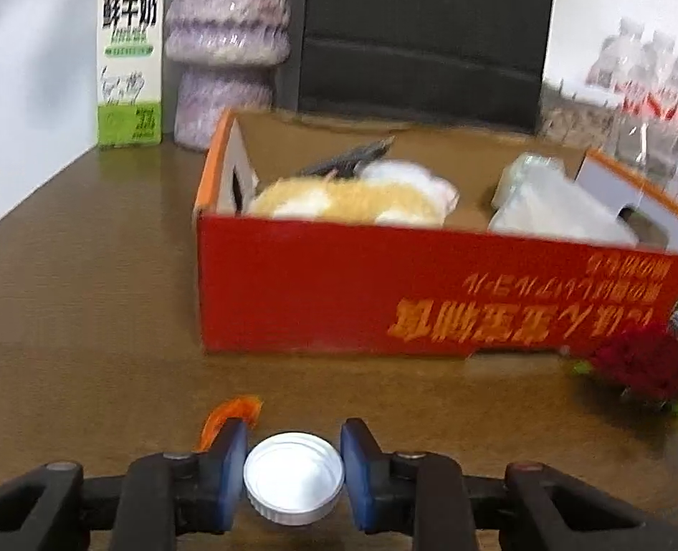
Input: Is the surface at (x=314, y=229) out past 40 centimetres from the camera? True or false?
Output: false
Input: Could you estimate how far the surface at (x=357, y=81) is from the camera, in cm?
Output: Its depth is about 52.5 centimetres.
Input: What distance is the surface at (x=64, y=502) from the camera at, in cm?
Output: Its depth is about 7.5 centimetres.
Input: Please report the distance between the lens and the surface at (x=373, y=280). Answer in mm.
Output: Roughly 231 millimetres.
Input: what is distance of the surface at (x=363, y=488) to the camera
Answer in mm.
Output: I'd say 104 millimetres.
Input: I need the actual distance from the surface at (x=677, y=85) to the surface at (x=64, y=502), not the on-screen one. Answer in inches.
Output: Best guess: 31.3 inches.
